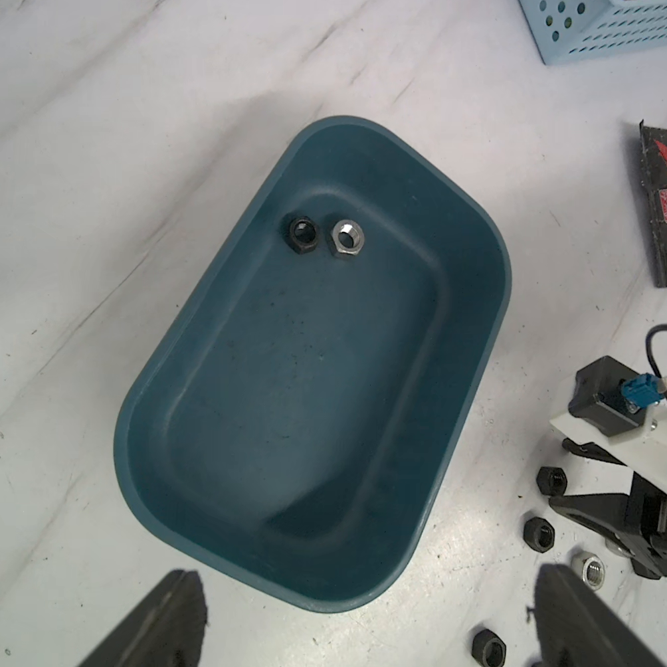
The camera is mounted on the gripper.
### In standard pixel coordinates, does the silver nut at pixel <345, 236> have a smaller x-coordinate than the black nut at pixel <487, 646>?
Yes

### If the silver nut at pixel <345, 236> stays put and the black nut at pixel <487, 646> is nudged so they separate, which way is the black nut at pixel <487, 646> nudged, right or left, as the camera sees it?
Right

